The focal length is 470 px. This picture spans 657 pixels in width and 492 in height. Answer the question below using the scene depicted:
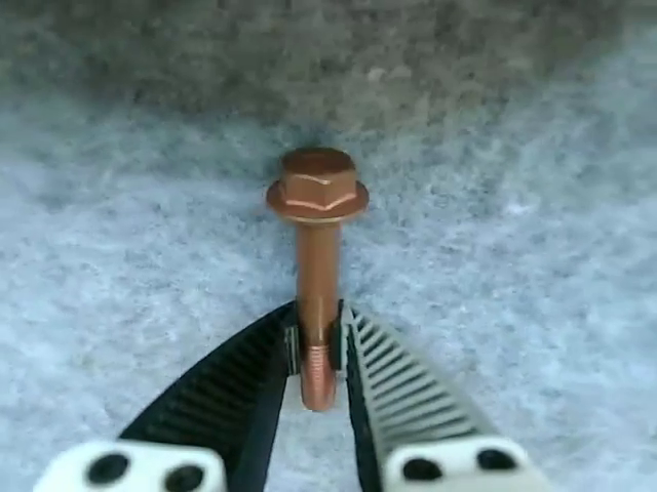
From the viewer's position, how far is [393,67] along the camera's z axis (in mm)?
86

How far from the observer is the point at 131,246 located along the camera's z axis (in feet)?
0.367

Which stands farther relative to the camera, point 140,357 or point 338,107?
point 140,357

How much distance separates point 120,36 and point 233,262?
0.053 m

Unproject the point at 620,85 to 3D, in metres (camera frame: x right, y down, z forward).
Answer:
(0.055, -0.029, 0.085)

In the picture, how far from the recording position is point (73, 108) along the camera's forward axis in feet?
0.306

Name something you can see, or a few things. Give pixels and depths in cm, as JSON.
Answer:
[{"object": "copper bolt", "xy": [316, 247], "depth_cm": 10.0}]

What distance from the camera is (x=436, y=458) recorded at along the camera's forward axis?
7.4cm

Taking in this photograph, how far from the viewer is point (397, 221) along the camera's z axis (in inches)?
4.21

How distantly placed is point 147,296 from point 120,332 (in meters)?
0.018

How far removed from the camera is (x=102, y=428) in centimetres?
16.0

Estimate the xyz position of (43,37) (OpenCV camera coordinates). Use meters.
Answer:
(-0.051, -0.038, 0.086)

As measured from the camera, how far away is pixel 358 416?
0.302 feet

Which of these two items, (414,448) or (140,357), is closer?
(414,448)

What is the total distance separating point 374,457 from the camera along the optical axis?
0.078 m

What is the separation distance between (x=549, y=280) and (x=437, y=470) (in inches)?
2.32

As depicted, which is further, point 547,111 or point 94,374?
point 94,374

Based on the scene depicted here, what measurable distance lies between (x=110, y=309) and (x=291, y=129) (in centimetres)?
7.1
